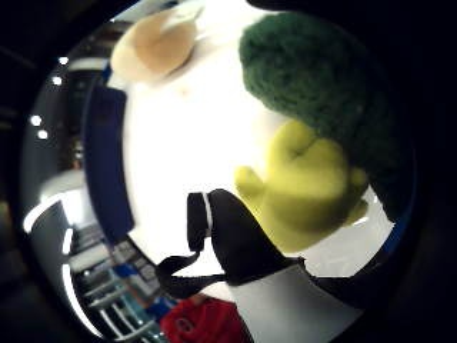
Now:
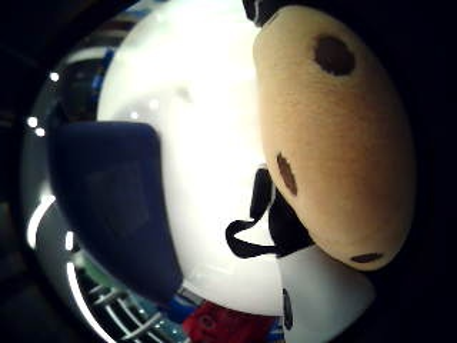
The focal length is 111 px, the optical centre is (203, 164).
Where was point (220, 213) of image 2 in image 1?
[138, 120]
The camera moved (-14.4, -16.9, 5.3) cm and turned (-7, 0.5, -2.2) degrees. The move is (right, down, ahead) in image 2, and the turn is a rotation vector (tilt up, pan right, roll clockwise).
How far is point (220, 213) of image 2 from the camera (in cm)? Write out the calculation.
Match in image 1: (138, 120)
Lens distortion: too large to triangulate
Depth ≈ 12.0 cm
